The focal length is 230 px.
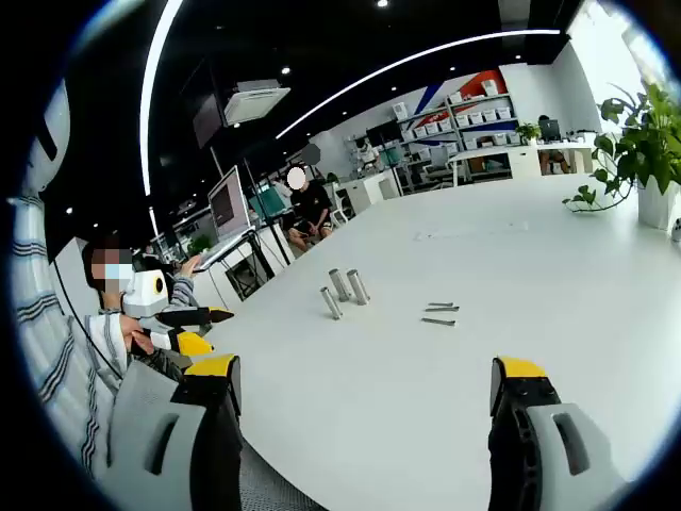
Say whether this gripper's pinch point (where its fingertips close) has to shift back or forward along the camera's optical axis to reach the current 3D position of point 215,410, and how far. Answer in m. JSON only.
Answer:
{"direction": "back", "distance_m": 0.074}

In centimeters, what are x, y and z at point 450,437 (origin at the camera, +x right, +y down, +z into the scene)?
(8.3, 15.3, 13.8)

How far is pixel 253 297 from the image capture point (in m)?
0.526

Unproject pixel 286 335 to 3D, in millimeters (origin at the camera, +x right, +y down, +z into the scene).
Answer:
(-113, 125, 349)

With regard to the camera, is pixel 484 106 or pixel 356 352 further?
pixel 484 106

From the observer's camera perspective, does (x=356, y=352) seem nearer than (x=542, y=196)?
Yes

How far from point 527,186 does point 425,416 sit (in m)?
0.692

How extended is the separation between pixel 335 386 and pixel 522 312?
24.3cm

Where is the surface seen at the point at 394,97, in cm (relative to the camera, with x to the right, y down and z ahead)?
(64.5, -266.8, 296.4)

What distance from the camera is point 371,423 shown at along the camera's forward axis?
0.590 feet

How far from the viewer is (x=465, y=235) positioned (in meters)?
0.422

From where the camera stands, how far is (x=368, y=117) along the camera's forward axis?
131.65 inches

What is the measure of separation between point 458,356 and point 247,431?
0.884ft

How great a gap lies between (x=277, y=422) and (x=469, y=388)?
21.7 cm

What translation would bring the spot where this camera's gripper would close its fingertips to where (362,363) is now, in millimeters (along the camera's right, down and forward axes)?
(5, 63, 128)

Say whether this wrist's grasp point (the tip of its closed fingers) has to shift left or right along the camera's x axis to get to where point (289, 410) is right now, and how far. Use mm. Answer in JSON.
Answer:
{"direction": "left", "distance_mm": 81}

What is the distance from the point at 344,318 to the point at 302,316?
0.290 feet

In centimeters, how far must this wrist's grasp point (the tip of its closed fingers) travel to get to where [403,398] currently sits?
11.3

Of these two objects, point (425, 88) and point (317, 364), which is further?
point (425, 88)

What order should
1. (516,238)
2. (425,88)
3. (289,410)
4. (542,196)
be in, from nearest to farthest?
(289,410) → (516,238) → (542,196) → (425,88)

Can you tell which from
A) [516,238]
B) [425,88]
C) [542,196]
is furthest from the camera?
[425,88]

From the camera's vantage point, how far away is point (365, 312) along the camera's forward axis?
33.8 cm

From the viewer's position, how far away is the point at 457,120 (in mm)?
2735

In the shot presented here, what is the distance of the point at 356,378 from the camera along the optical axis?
236mm

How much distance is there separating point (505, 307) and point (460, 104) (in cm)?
370.3

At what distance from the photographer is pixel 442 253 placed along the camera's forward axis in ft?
1.306

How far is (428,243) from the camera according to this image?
0.450 m
